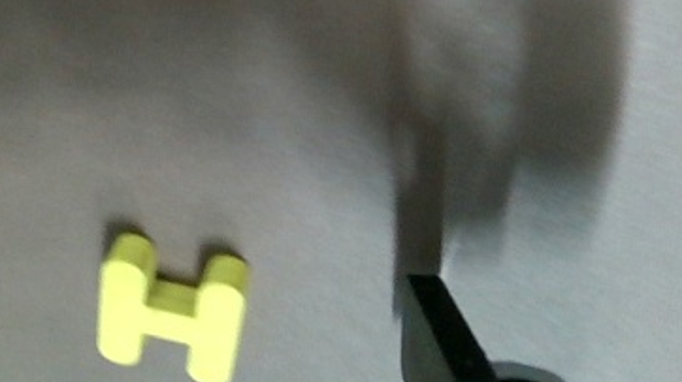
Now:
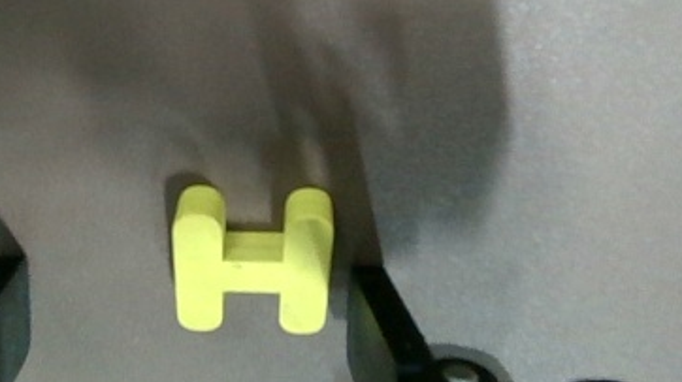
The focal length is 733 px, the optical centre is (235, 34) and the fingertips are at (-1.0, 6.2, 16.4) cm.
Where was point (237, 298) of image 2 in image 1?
[153, 342]
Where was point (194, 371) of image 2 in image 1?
out of view
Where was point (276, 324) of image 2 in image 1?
[185, 371]
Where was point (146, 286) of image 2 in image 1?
[78, 313]
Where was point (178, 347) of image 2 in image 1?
[99, 374]
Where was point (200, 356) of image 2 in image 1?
out of view
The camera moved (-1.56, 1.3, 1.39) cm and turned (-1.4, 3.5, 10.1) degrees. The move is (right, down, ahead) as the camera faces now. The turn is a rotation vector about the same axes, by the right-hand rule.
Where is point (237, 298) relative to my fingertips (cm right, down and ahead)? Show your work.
In image 1: (153, 342)
Lens distortion: small
Corrected for the turn = (153, 342) rotated by (1.4, -3.5, -10.1) degrees = (162, 337)
Shift in x = 162 - 237 = -75 px
Pixels from centre = 162 - 235 = -73 px
Depth = (focal length × move right - pixels from centre × move ahead) / shift = (733 × (-1.56) - (-73) × 1.39) / (-75) = (-1143.48 - (-101.47)) / (-75) = -1042.01 / (-75) = 13.9 cm
Right of the camera = (x - centre x) × depth / focal length = (237 - 235) × 13.9 / 733 = 0.0 cm
Down from the camera = (y - centre y) × depth / focal length = (298 - 34) × 13.9 / 733 = 5.0 cm
Offset = (right, down, depth) - fingertips = (0.0, 5.0, 13.9) - (-1.0, 6.2, 16.4) = (1.0, -1.2, -2.5) cm
Is that point where the fingertips would close? maybe
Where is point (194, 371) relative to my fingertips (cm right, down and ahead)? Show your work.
In image 1: out of view, so can't triangulate
Depth by eye ≈ 16.1 cm
Right of the camera = (x - centre x) × depth / focal length = (194 - 235) × 16.1 / 733 = -0.9 cm
Down from the camera = (y - centre y) × depth / focal length = (371 - 34) × 16.1 / 733 = 7.4 cm
Offset = (right, down, depth) - fingertips = (-0.9, 7.4, 16.1) - (-1.0, 6.2, 16.4) = (0.1, 1.2, -0.3) cm
Is that point where the fingertips would close? maybe
